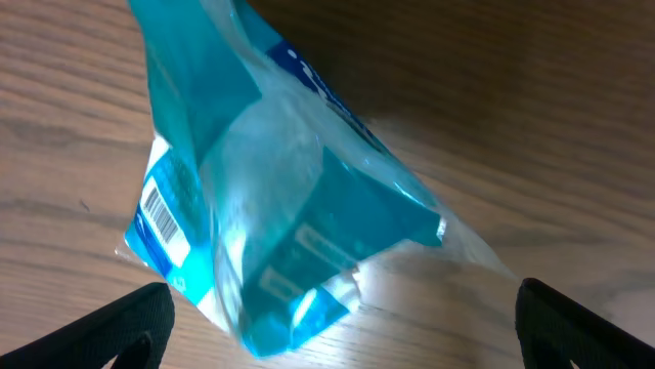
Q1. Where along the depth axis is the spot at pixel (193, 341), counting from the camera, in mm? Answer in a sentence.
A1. Its depth is about 196 mm.

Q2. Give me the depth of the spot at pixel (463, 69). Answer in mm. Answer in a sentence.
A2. The camera is 140 mm from the spot at pixel (463, 69).

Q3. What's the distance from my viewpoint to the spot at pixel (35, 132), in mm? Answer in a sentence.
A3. Its depth is about 155 mm.

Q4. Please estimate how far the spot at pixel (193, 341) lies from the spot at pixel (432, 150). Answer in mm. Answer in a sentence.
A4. They're about 174 mm apart.

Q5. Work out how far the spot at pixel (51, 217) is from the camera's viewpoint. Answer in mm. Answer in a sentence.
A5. Its depth is about 170 mm.

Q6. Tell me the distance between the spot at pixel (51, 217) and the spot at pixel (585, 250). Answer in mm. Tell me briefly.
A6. 276 mm or so.

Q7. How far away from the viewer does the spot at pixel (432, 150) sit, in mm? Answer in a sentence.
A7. The depth is 152 mm.

